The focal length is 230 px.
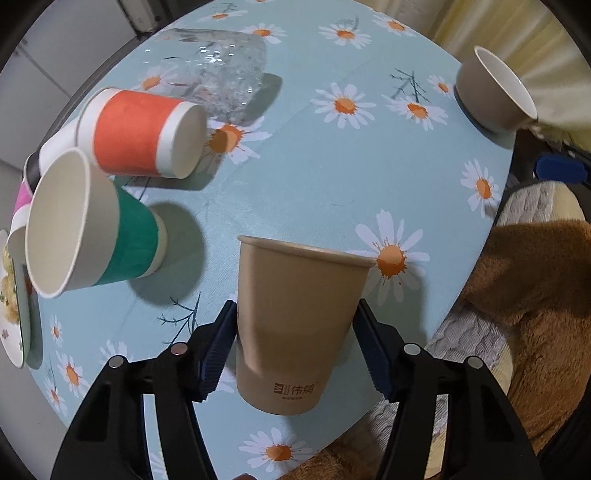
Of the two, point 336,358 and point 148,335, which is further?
point 148,335

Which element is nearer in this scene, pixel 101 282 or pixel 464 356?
pixel 101 282

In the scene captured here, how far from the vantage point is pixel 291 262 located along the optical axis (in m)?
0.085

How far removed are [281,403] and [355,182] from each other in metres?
0.152

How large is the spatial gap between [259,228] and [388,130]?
138 mm

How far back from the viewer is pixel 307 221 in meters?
0.159

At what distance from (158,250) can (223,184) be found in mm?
67

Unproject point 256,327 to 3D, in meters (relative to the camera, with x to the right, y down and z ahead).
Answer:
(-0.017, 0.038, 0.093)

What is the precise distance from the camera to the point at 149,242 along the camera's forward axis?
126mm

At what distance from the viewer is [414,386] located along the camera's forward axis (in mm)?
54

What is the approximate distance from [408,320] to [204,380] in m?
0.147

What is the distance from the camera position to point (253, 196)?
0.526 feet

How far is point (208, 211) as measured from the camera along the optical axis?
0.519 ft

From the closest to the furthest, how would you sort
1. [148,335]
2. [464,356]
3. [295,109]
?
[148,335] → [295,109] → [464,356]

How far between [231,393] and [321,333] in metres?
0.109

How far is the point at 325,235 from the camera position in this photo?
0.158 m

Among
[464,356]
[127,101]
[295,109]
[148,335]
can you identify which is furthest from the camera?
[464,356]

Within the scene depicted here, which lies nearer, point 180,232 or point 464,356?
point 180,232

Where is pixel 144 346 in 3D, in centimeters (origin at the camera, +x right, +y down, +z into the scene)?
(-12.3, 8.5, 14.2)

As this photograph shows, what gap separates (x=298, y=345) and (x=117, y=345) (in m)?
0.173

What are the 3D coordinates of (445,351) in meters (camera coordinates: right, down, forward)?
(0.295, 0.217, 0.341)

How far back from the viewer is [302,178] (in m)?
0.163

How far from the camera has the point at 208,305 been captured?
15.0 cm
